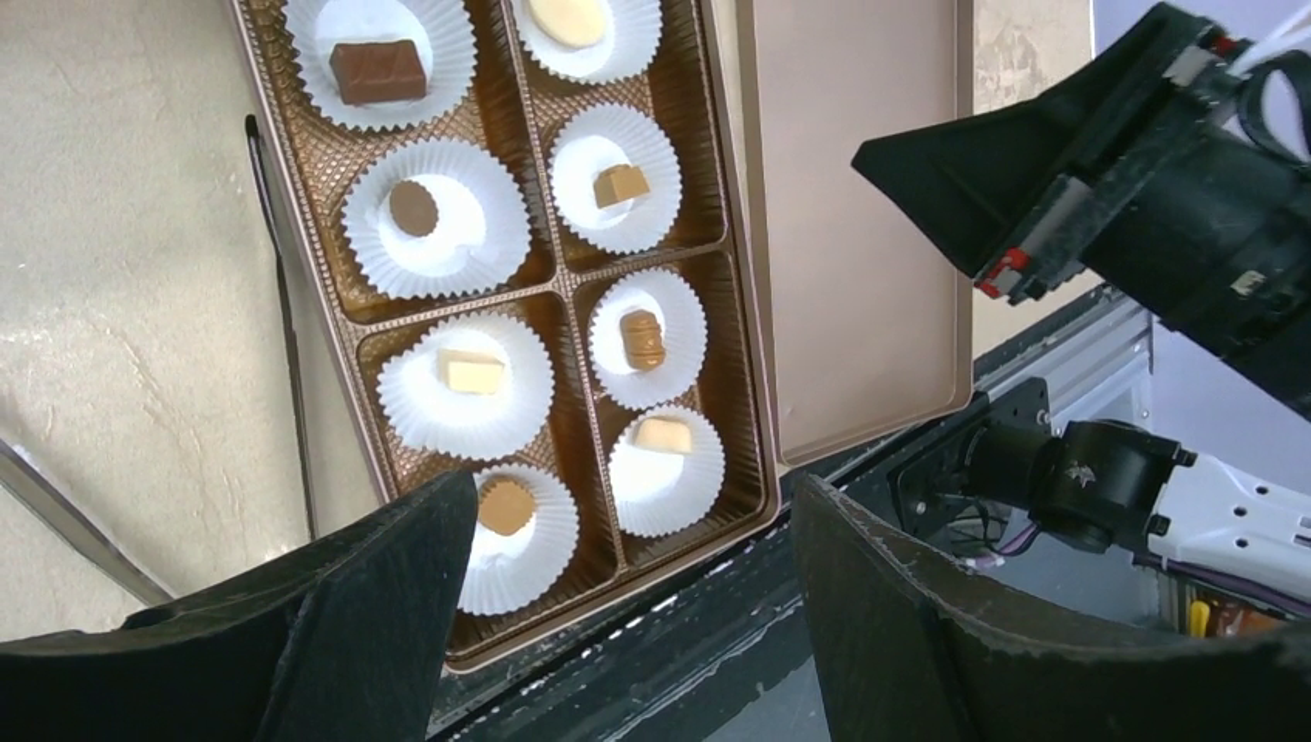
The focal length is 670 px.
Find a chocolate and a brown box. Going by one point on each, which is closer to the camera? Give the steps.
Chocolate: at (374, 68), depth ≈ 27.7 cm
Brown box: at (840, 292), depth ≈ 46.2 cm
Compare the depths: 27.7 < 46.2
Closer to the camera: chocolate
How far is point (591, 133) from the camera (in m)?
0.333
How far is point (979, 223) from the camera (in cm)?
25.9
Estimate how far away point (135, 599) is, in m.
0.281
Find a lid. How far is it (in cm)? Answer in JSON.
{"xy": [858, 65], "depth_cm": 44.0}
